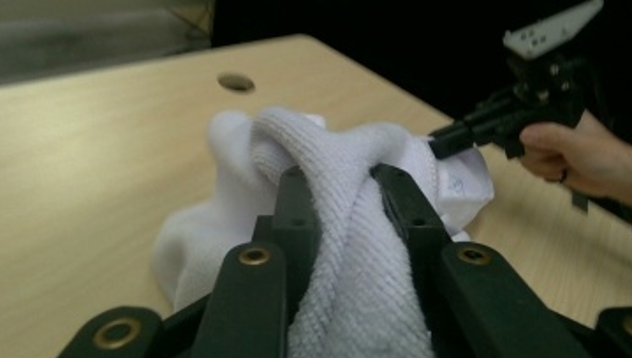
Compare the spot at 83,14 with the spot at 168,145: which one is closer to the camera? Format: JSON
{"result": "spot at 168,145"}

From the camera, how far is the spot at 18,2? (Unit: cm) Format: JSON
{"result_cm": 118.0}

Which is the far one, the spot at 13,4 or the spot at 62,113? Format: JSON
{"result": "spot at 13,4"}

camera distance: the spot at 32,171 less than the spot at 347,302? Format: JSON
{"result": false}

